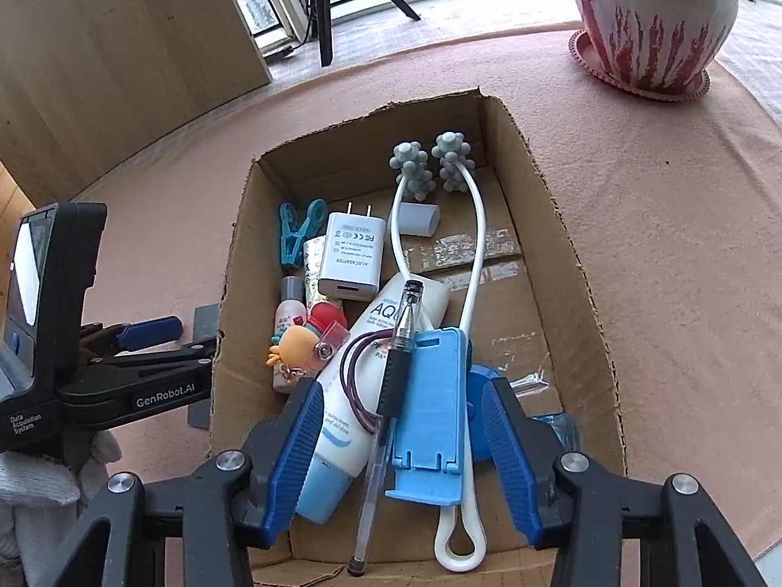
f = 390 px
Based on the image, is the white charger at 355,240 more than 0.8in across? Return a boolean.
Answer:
True
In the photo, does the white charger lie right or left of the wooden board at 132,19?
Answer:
Right.
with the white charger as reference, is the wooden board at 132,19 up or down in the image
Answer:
Up.
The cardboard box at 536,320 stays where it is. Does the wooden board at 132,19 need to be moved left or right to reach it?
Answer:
Right.
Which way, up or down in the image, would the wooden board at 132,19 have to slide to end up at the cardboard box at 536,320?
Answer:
Down.
